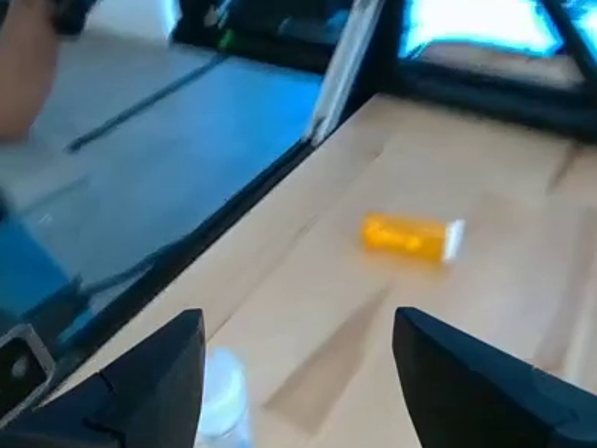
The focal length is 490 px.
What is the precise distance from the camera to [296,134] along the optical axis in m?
0.459

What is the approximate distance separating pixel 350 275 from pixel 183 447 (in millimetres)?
251

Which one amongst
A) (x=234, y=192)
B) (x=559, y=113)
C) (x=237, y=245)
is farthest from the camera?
(x=559, y=113)

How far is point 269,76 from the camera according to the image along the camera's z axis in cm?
55.6

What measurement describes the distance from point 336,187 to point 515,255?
14.0 cm

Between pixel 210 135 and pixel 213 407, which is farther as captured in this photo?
pixel 210 135

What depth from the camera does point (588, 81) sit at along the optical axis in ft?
1.364

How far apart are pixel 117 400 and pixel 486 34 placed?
655mm

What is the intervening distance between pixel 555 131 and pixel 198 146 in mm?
1499

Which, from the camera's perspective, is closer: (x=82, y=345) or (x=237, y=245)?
(x=82, y=345)

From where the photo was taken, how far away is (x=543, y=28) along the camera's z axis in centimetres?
41.5

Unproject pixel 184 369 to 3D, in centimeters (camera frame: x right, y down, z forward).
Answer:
(-1.9, 2.5, 8.2)

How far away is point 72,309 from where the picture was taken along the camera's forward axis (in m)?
0.264

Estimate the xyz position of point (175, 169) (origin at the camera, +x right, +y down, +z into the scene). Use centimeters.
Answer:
(-43.1, -19.0, 169.8)

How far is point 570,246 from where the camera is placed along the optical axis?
0.349 m

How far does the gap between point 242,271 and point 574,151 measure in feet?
1.013

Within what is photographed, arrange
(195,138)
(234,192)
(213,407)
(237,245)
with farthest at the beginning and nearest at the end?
(195,138) > (234,192) > (237,245) > (213,407)

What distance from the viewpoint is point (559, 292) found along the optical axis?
31.7cm

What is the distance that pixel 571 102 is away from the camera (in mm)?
460

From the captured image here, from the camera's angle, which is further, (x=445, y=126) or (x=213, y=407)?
(x=445, y=126)

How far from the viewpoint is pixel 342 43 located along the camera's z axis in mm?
463

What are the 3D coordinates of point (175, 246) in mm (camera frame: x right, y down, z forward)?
(-88, 16, 344)

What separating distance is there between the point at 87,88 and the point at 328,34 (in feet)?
6.454
